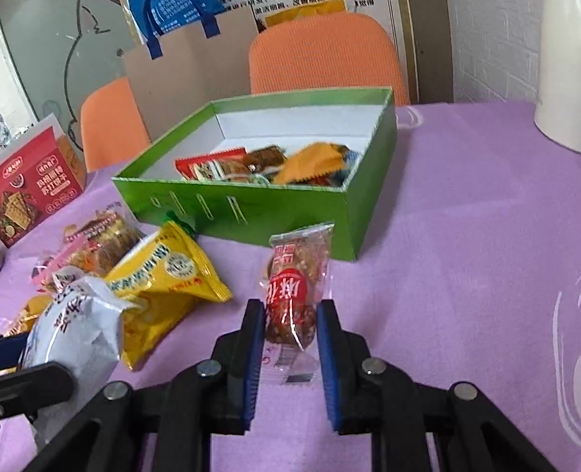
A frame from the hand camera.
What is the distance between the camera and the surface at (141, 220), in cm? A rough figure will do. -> Around 35 centimetres
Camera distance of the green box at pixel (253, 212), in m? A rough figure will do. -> Around 0.24 metres
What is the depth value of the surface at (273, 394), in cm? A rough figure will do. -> Around 17 centimetres
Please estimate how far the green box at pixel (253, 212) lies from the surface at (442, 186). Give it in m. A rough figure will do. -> Around 0.18 metres
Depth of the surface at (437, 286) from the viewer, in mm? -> Around 196 millimetres
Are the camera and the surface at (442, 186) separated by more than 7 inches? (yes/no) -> Yes
